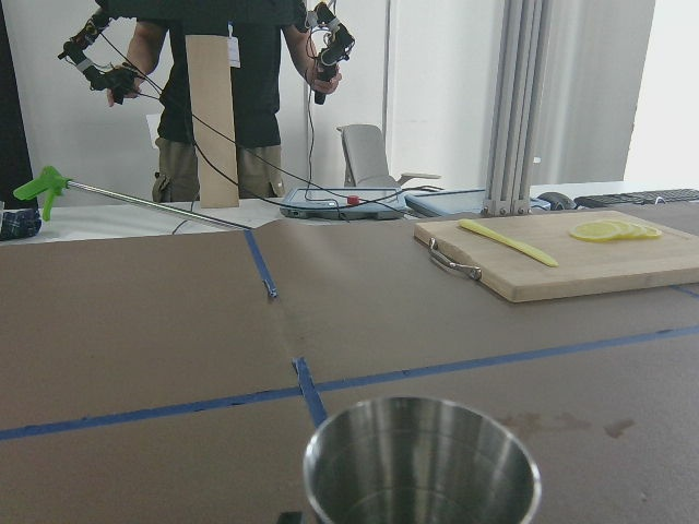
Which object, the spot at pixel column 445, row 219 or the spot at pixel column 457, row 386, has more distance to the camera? the spot at pixel column 445, row 219
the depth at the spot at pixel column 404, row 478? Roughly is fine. 227 mm
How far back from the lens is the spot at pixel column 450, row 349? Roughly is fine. 392 mm
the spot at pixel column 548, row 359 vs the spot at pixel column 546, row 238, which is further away the spot at pixel column 546, row 238
